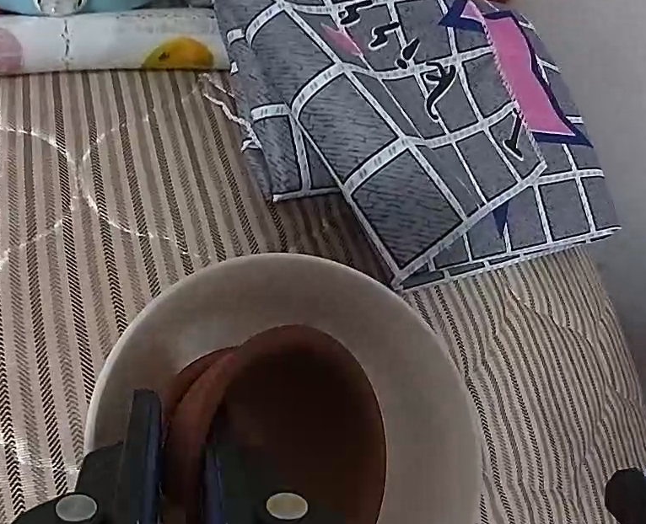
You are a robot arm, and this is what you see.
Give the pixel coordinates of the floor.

No floor in this image.

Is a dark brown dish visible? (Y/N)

Y.

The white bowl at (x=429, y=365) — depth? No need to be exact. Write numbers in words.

Seventeen centimetres.

